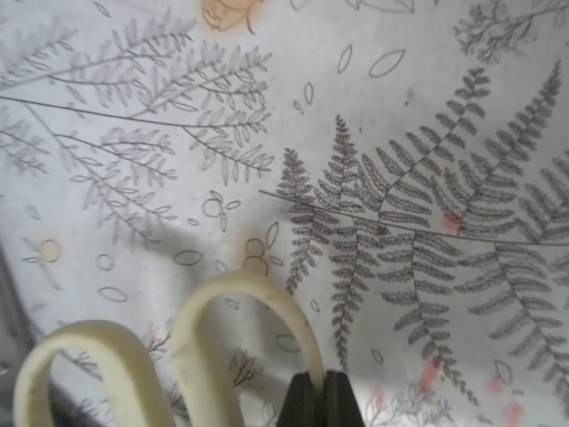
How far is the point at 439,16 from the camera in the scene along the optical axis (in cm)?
9.6

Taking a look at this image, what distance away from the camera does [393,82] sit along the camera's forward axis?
0.331ft

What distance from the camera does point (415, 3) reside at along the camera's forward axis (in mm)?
98

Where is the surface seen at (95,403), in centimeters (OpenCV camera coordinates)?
(-6.9, 6.6, 13.5)

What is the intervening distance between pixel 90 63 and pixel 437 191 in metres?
0.126

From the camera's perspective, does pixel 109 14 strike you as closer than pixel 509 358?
No

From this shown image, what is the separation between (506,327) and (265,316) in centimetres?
7.8

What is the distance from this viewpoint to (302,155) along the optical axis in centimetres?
10.9

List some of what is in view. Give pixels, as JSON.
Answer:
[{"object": "cream kitchen shears", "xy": [203, 367]}]

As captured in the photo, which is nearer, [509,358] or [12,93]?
[509,358]

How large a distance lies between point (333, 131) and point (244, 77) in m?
0.034

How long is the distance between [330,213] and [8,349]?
125mm

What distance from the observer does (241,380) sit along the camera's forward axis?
120 mm

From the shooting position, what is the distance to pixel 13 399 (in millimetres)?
132

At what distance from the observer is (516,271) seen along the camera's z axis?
0.097m

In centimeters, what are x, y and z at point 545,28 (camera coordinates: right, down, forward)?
(7.8, -5.1, 9.0)

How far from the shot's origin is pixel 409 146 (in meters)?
0.102

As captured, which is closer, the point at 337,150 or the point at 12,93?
the point at 337,150
